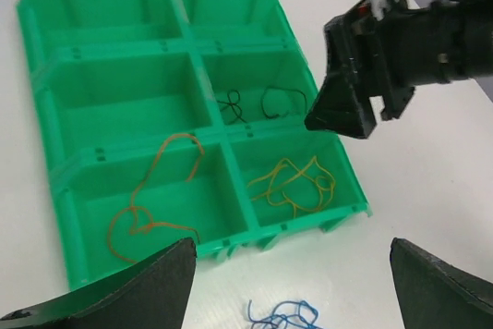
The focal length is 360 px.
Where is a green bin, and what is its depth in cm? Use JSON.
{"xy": [59, 189], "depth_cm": 35.1}
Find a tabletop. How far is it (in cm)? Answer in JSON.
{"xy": [441, 189], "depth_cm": 57.2}
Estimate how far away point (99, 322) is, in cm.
7.8
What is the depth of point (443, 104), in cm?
65.2
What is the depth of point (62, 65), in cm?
36.5
